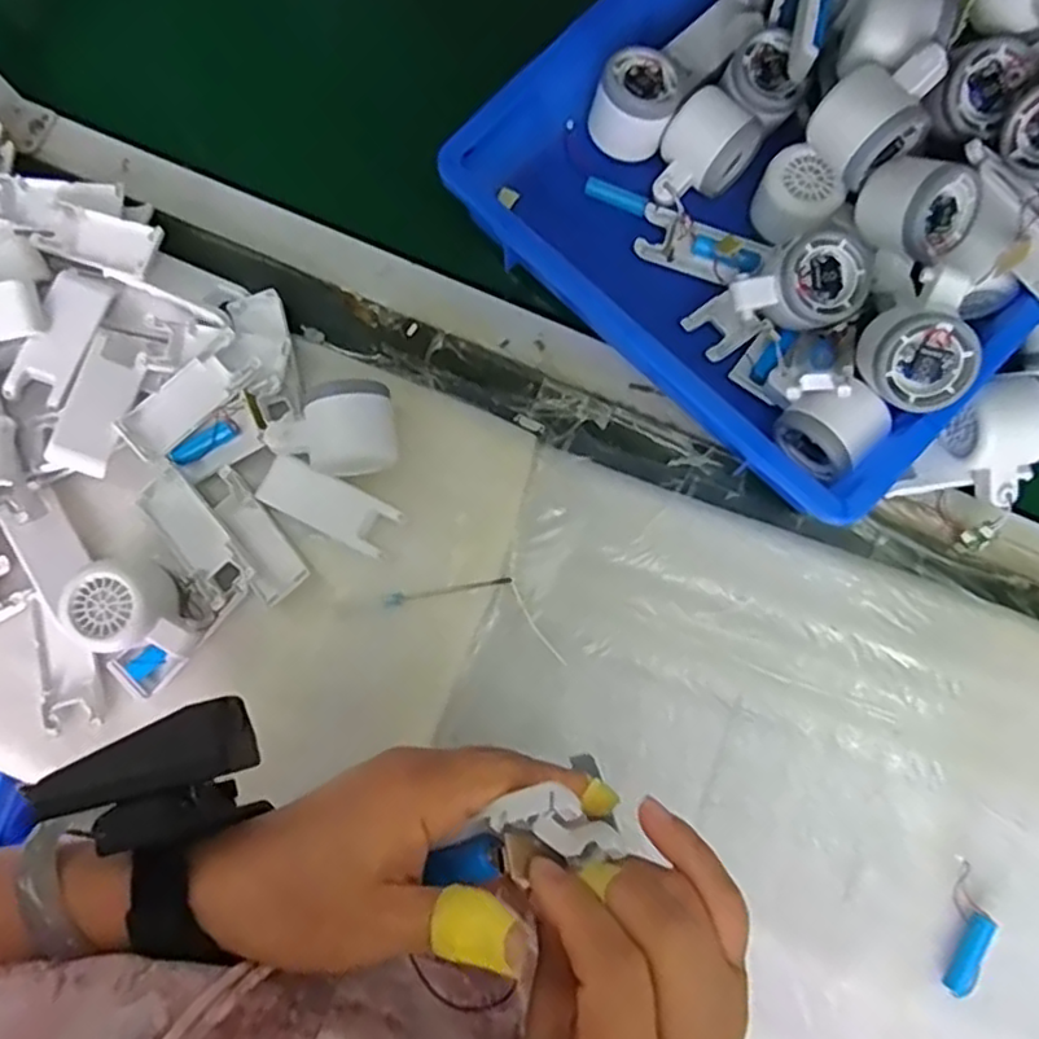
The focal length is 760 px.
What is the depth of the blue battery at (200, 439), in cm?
53.6
